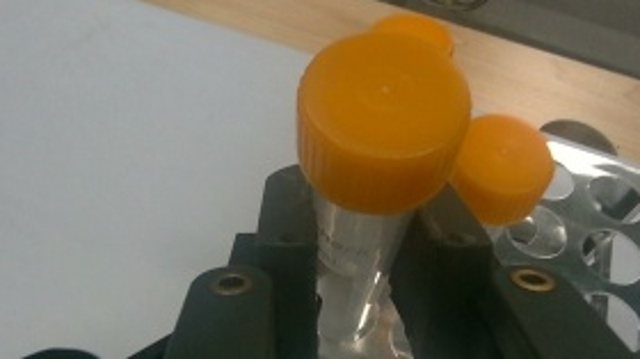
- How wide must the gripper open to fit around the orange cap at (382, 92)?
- I'd say 18 millimeters.
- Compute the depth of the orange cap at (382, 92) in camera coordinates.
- It's roughly 53 millimeters from the lens.
